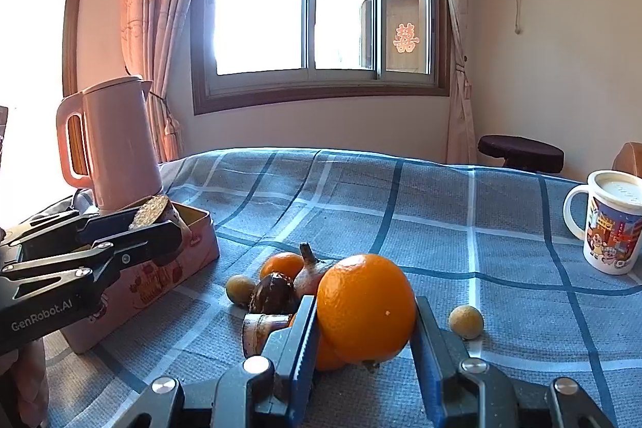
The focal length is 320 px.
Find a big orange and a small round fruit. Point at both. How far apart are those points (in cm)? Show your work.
Big orange: at (365, 299), depth ≈ 9.7 cm
Small round fruit: at (465, 319), depth ≈ 21.1 cm
Gap in the image plane ≈ 8.6 cm
Depth gap = 21.1 - 9.7 = 11.4 cm
Distance = √(gap in the image plane² + depth gap²) = √(8.6² + 11.4²) = 14.3 cm
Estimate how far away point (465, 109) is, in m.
2.201
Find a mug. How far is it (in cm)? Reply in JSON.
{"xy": [621, 206], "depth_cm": 23.7}
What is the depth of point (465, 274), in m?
0.285
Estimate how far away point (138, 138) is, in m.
0.415
